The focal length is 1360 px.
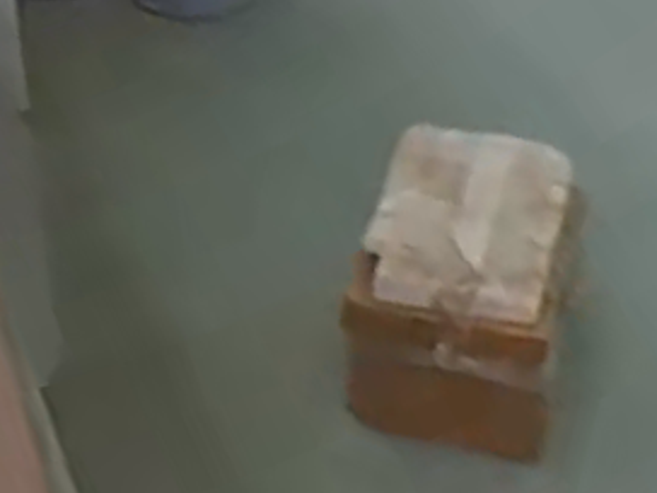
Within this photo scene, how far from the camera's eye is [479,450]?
6.206 ft

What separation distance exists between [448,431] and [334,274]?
269 mm

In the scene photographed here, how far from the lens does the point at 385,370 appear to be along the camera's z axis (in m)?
1.880

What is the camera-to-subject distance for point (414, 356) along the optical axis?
1.849m

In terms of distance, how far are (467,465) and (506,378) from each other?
148mm

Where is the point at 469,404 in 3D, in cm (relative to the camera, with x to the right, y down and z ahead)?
(19.5, 21.8, 187.7)

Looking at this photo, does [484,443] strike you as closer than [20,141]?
No

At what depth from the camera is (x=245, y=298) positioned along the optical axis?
1906mm

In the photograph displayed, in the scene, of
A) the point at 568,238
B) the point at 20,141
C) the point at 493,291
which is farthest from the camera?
the point at 568,238

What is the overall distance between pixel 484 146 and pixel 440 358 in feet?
1.131

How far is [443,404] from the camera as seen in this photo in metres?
1.878

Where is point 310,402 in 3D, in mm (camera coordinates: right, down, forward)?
(-24, 216, 1916)

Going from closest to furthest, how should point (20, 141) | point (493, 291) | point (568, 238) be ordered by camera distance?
point (20, 141)
point (493, 291)
point (568, 238)

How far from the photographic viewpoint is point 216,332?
1.903 m

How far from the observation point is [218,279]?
1.910 metres

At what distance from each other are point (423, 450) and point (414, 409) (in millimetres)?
68

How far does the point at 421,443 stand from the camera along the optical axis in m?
1.919

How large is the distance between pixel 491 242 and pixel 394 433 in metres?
0.300

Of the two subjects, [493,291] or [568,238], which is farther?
[568,238]

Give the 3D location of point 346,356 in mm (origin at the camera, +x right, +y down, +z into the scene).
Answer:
(26, 149, 1871)

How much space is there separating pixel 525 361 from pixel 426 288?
0.534 feet

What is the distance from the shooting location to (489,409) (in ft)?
6.126
